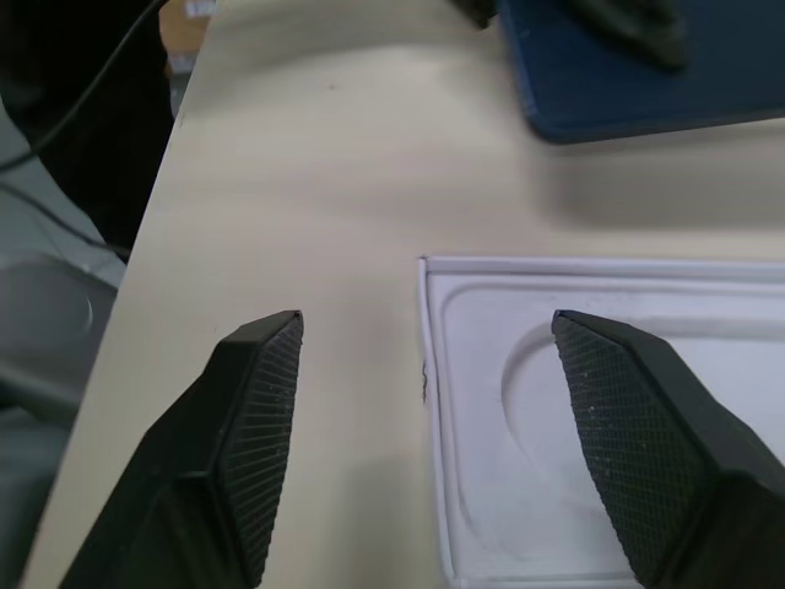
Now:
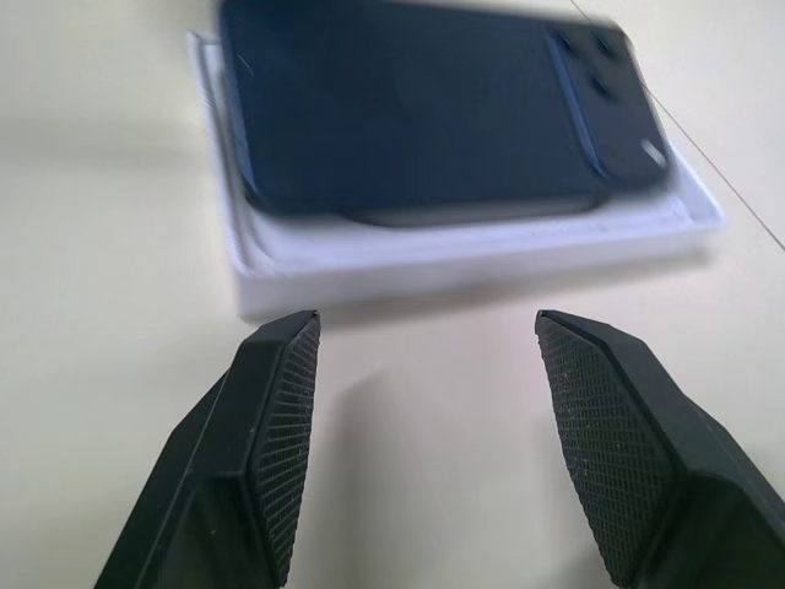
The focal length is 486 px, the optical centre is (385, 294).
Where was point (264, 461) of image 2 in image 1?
on the gripper
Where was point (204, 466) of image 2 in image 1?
on the gripper
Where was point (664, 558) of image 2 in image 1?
on the gripper
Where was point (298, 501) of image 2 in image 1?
on the gripper
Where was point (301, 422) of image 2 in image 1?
on the gripper
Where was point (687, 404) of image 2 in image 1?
on the gripper
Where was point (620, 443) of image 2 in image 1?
on the gripper
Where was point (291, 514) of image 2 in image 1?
on the gripper
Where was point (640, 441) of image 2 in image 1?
on the gripper
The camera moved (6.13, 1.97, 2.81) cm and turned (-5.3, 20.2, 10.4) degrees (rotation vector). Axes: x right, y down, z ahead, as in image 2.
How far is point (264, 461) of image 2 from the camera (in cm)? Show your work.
In image 1: it moves with the camera, so can't triangulate
Depth by eye ≈ 6.3 cm
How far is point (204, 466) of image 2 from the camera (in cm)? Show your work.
In image 1: it moves with the camera, so can't triangulate
Depth by eye ≈ 5.9 cm
